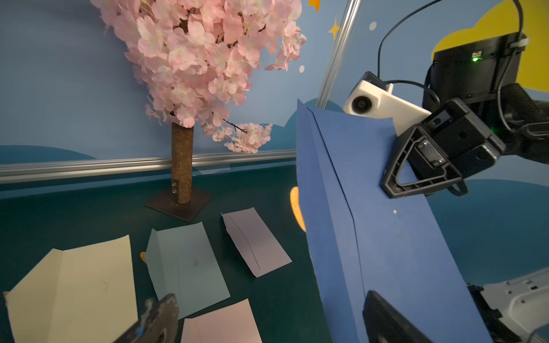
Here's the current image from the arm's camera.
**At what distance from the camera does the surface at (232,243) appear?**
around 494 millimeters

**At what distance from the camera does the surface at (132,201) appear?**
around 519 millimeters

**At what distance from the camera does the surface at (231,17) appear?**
around 300 millimeters

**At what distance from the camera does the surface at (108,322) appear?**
around 312 millimeters

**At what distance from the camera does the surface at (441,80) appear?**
around 227 millimeters

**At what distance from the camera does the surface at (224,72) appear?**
around 300 millimeters

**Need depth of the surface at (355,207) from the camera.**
around 146 millimeters

